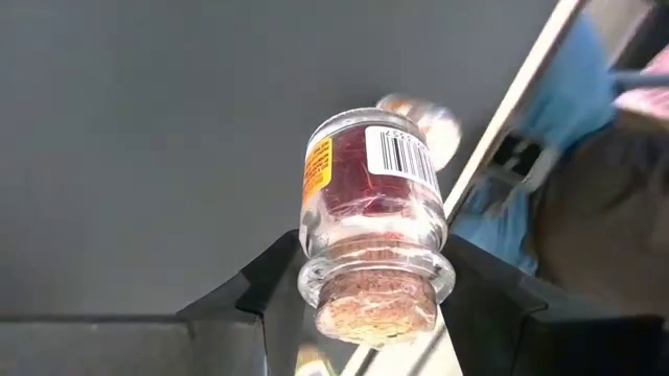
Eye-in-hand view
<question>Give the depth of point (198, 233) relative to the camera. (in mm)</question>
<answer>228 mm</answer>
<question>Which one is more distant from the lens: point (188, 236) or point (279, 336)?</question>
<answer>point (188, 236)</answer>
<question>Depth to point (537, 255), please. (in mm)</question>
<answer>485 mm</answer>
